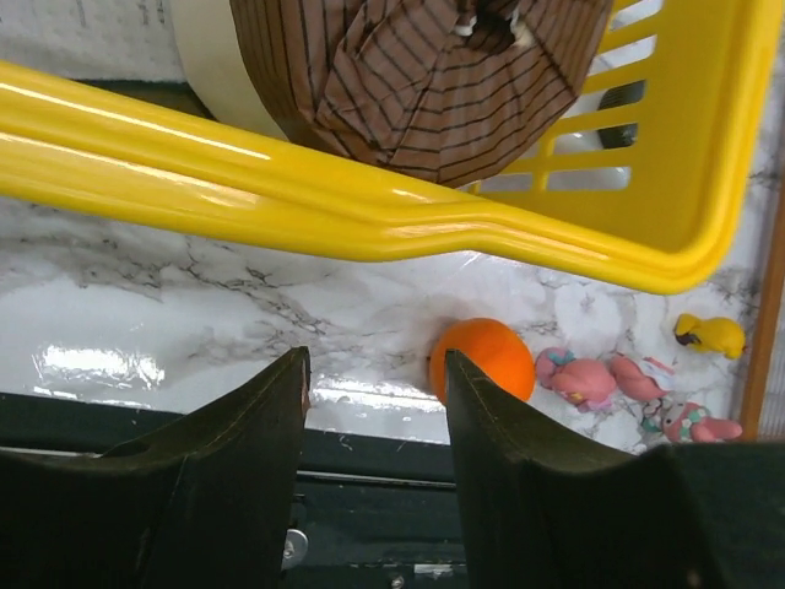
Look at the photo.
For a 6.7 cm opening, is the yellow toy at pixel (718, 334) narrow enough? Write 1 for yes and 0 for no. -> 1
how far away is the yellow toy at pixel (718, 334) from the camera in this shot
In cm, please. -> 43.0
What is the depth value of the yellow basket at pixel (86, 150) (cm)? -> 8.3
